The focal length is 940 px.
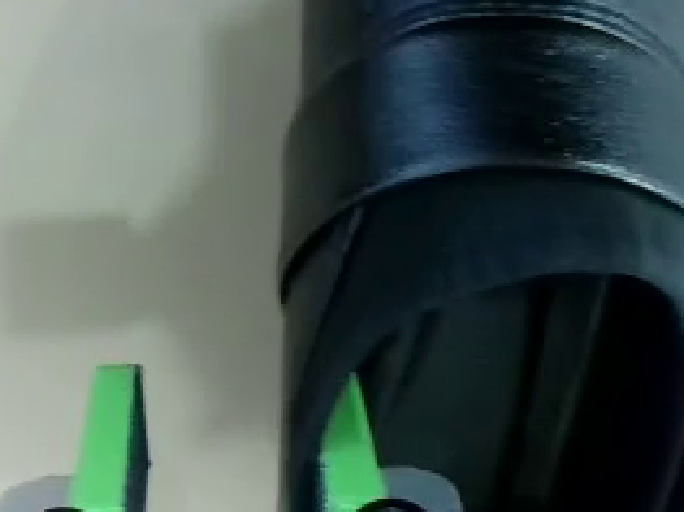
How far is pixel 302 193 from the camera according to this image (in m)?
0.139

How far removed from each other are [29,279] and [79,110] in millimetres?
42

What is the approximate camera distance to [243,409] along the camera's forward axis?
0.754 ft

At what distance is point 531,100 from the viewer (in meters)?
0.128

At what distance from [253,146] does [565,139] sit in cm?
9.6

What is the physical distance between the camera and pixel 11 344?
8.46 inches

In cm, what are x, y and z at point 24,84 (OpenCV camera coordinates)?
(-6.9, -3.7, 19.5)

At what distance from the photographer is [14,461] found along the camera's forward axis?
8.87 inches

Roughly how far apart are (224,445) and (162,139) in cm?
7.9

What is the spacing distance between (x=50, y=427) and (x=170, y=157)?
0.075 m

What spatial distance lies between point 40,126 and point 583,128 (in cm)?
12.3

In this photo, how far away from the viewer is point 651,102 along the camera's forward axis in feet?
0.439

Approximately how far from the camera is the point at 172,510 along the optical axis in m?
0.237

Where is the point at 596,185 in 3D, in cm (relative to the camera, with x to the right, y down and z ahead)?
(3.5, -0.9, 12.5)

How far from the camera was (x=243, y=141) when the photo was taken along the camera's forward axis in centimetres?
20.7

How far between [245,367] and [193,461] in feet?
0.096

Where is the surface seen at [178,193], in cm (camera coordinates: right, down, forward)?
(-3.7, -1.4, 20.9)

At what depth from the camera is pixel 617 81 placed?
0.435ft
